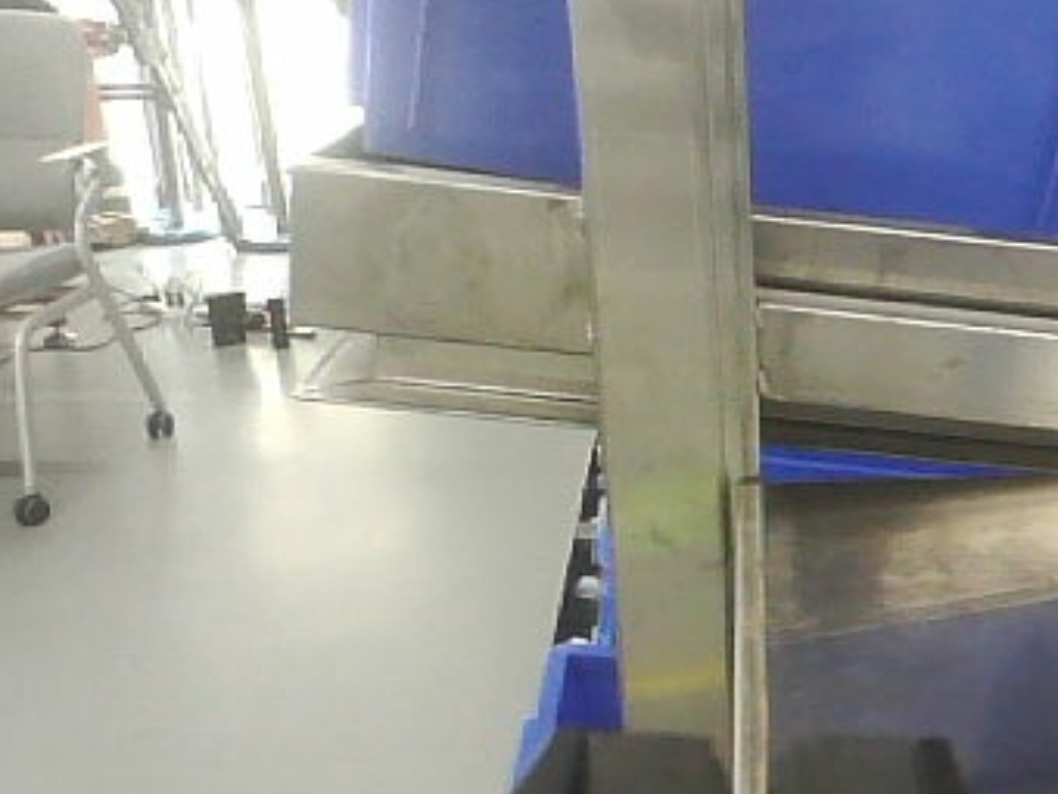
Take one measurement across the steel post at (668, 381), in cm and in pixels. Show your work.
Real size ≈ 6.0 cm
Opposite edges: (600, 384), (755, 379)
Apparent size = √((755 - 600)² + (384 - 379)²) = 155 px
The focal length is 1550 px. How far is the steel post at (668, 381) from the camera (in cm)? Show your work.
Depth = focal length × real size / apparent size = 1550 × 6.0 / 155 = 60.0 cm
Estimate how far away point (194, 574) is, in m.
2.268
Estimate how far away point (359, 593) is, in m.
2.169
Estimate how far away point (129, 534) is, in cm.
243.0
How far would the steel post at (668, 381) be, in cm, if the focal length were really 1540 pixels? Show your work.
Depth = focal length × real size / apparent size = 1540 × 6.0 / 155 = 59.6 cm
